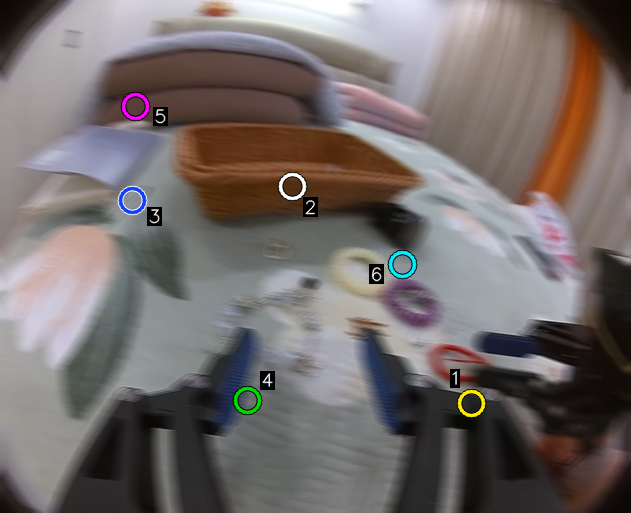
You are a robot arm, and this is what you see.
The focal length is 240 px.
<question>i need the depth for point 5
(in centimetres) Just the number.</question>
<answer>38.2</answer>
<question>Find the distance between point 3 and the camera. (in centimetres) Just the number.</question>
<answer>21.8</answer>
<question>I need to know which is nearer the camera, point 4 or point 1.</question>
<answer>point 1</answer>
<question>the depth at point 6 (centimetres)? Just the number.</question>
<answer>24.1</answer>
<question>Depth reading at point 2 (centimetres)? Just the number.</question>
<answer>20.5</answer>
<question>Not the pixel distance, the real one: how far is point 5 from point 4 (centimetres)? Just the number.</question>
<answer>67.8</answer>
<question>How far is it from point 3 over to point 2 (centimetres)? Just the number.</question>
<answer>19.1</answer>
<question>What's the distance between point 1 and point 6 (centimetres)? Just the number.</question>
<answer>18.8</answer>
